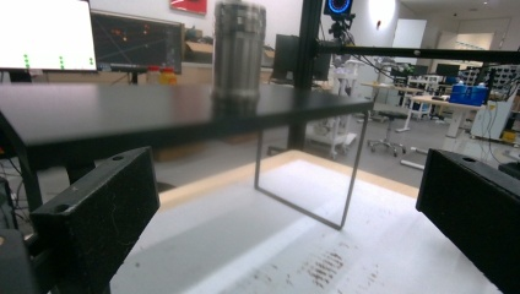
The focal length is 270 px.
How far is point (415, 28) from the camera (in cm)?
474.0
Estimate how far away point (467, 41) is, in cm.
444.2
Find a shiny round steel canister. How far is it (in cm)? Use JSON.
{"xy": [239, 38], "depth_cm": 19.6}
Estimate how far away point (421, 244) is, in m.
0.431
